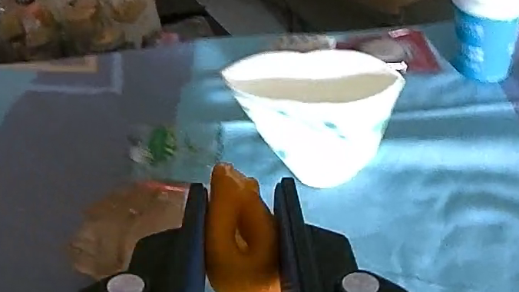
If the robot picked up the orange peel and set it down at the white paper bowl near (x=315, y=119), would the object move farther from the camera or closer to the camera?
Farther
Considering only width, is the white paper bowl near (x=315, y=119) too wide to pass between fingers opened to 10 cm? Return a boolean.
False
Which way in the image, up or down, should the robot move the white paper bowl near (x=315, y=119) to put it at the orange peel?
Down
